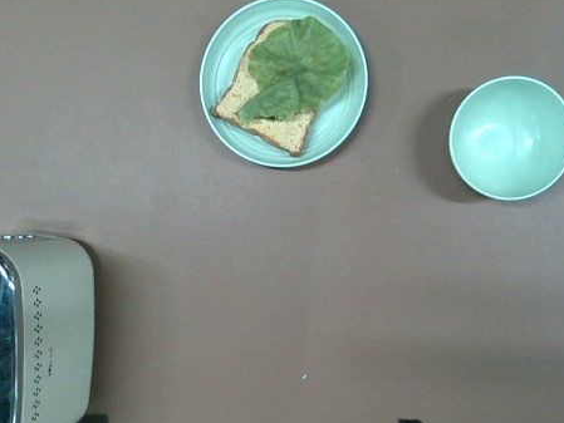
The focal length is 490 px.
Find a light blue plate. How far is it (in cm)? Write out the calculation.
Location: (339, 114)
Opposite edges: (200, 82), (367, 82)
Size in the image = 367 - 200 = 167 px
True size: about 19.9 cm
Depth = focal length * true size / size in the image = 490 * 19.9 / 167 = 58.4 cm
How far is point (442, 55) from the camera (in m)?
0.581
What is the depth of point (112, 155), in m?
0.616
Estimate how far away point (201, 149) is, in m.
0.608
